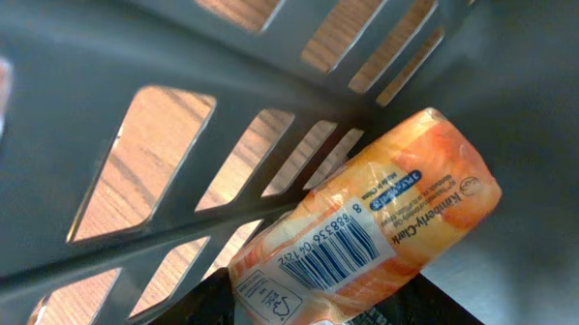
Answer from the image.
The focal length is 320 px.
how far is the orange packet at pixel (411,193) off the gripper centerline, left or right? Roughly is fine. Right by 1 inch.
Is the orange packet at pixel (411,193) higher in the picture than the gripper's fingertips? Yes.
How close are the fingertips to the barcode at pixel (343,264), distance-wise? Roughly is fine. 1 inch.
